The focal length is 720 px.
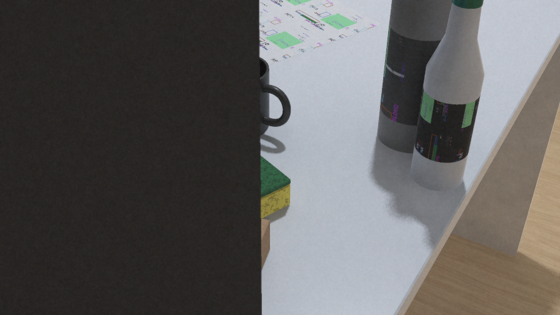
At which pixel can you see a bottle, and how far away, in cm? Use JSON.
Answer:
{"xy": [449, 102], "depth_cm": 73.5}

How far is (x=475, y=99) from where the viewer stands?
741 mm

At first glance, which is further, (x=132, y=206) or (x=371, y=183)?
(x=371, y=183)

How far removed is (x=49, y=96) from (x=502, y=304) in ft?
4.548

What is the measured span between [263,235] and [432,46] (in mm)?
281

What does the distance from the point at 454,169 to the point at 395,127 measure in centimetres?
9.5

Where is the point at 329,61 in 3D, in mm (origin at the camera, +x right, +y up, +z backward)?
(72, 139, -1040)

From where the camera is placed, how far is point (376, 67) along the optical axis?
3.373 ft

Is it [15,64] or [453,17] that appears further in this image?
[453,17]

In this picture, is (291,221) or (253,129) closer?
(253,129)

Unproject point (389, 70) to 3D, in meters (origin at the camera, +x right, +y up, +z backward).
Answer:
(0.125, 0.100, -0.819)

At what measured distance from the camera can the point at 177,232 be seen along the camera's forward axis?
0.293 metres

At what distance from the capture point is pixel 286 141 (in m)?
0.878

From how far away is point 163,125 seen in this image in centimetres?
26.2

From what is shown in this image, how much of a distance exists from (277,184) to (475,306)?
90.5 centimetres

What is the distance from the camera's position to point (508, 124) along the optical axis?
0.921 metres

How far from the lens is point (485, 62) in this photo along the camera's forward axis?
1.043 metres

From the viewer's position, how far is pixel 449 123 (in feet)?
2.458
